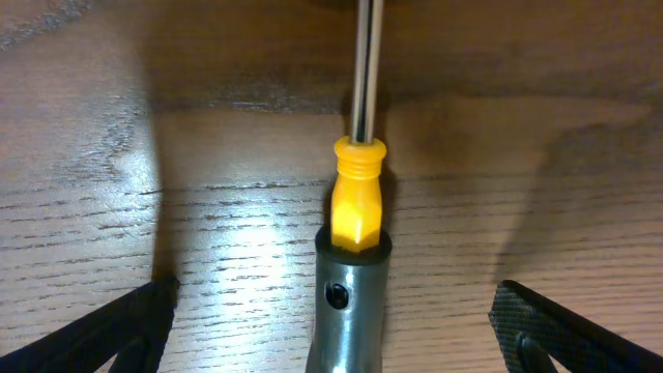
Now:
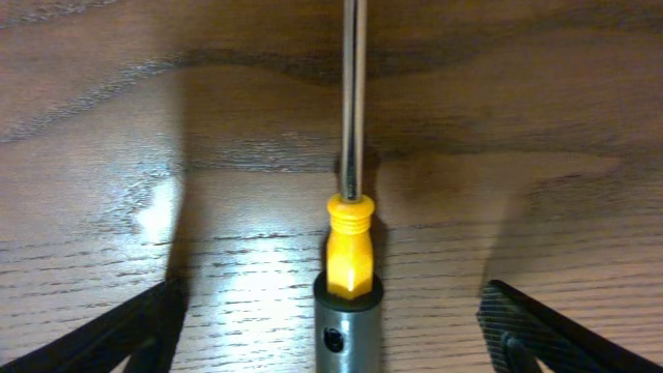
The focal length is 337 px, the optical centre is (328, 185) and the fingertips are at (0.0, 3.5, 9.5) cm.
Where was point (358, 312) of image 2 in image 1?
[364, 266]
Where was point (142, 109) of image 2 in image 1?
[120, 31]
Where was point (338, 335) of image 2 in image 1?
[342, 290]
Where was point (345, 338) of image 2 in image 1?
[350, 293]
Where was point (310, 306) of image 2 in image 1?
[310, 263]
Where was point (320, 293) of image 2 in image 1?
[323, 246]
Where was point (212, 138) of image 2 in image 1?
[205, 70]
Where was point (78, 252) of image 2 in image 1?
[53, 201]
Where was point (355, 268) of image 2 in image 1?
[363, 218]
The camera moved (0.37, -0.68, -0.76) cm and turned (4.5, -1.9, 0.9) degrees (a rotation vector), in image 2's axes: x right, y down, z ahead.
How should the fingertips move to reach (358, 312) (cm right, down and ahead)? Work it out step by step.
In image 1: (364, 266)
Lens distortion: small
Without the rotation = (364, 266) rotated by (-4.5, 1.9, -0.9) degrees = (378, 294)
Shift in x = 378 - 358 = 20 px
Pixels from centre = 378 - 328 = 50 px
Depth = (focal length * move right - pixels from centre * move ahead) / shift = (337 * 0.37 - 50 * (-0.76)) / 20 = (124.69 - (-38)) / 20 = 162.69 / 20 = 8.1 cm
Right of the camera = (x - centre x) * depth / focal length = (358 - 328) * 8.1 / 337 = 0.7 cm
Down from the camera = (y - centre y) * depth / focal length = (312 - 185) * 8.1 / 337 = 3.1 cm
Offset = (right, down, depth) - fingertips = (0.7, 3.1, 8.1) - (0.0, 3.5, 9.5) = (0.7, -0.4, -1.4) cm
If I closed now, would that point be between the fingertips? yes
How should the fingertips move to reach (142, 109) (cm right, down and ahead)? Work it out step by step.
In image 1: (120, 31)
Lens distortion: small
Without the rotation = (120, 31) rotated by (-4.5, 1.9, -0.9) degrees = (139, 68)
Shift in y = 68 - 109 = -41 px
Pixels from centre = 68 - 185 = -117 px
Depth = (focal length * move down - pixels from centre * move ahead) / shift = (337 * (-0.68) - (-117) * (-0.76)) / (-41) = (-229.16 - 88.92) / (-41) = -318.08 / (-41) = 7.8 cm
Right of the camera = (x - centre x) * depth / focal length = (142 - 328) * 7.8 / 337 = -4.3 cm
Down from the camera = (y - centre y) * depth / focal length = (109 - 185) * 7.8 / 337 = -1.8 cm
Offset = (right, down, depth) - fingertips = (-4.3, -1.8, 7.8) - (0.0, 3.5, 9.5) = (-4.3, -5.3, -1.7) cm
If I closed now, would that point be between the fingertips? no
